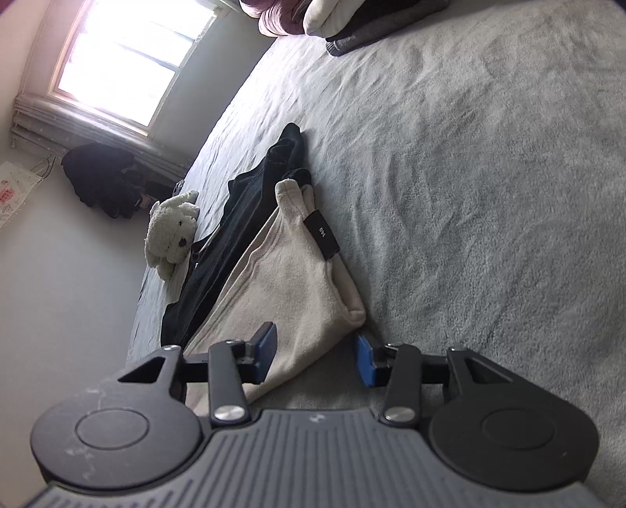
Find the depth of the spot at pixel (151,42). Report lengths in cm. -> 173.5 centimeters.
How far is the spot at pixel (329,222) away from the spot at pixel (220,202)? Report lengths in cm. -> 38.0 centimeters.
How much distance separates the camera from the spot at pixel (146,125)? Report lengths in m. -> 2.242 meters.
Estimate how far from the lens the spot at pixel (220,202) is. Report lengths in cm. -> 52.8 centimeters.
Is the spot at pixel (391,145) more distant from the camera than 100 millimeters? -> Yes.
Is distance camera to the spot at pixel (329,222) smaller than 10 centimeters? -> No.
